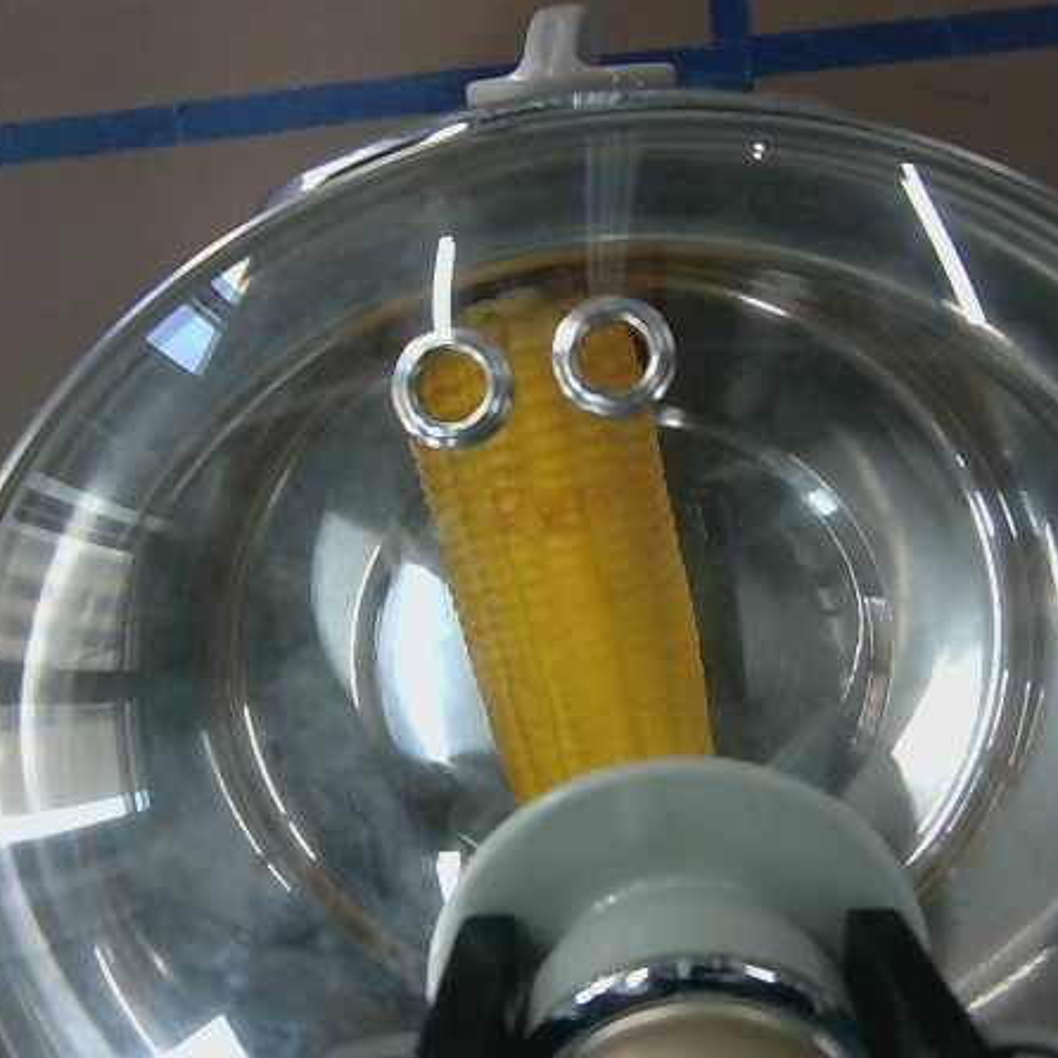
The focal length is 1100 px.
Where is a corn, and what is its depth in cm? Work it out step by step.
Location: (551, 515)
Edges: (447, 567), (669, 507)
Size in the image = sqrt((669 - 447)**2 + (567 - 507)**2) = 230 px
True size ~ 4.7 cm
Distance = focal length * true size / size in the image = 1100 * 4.7 / 230 = 22.5 cm
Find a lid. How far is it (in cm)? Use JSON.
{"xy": [983, 558], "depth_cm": 25.2}
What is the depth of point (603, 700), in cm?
22.2
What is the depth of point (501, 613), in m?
0.220
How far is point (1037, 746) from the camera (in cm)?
23.9
